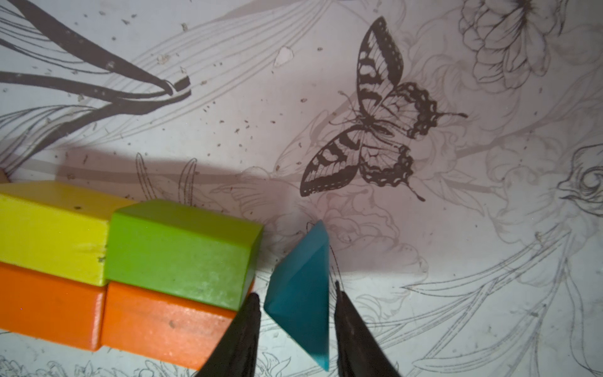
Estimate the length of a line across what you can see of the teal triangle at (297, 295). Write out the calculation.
True size ≈ 2.8 cm
Edge pixels: (266, 295), (328, 295)
Size in pixels = 328 - 266 = 62 px
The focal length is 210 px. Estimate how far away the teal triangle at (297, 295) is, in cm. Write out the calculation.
Distance from the camera = focal length * true size / size in pixels = 210 * 2.8 / 62 = 9.5 cm
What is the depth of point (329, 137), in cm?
11.3
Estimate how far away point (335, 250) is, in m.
0.119
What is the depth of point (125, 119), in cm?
11.5
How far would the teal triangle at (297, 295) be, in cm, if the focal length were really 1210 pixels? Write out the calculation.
Distance from the camera = focal length * true size / size in pixels = 1210 * 2.8 / 62 = 54.6 cm
